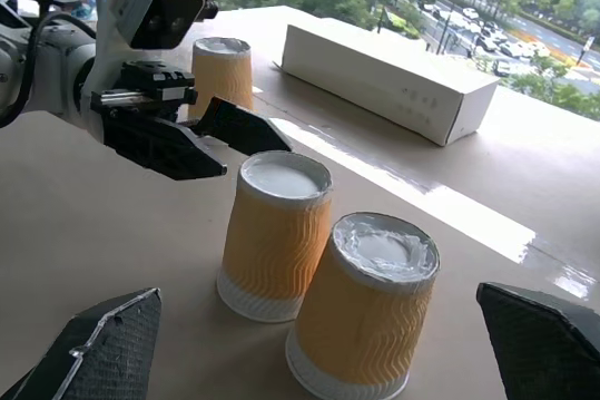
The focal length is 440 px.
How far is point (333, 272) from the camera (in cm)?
21.7
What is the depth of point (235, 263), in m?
0.27
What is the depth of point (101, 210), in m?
0.34
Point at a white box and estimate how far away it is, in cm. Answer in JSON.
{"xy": [392, 83], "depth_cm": 51.3}
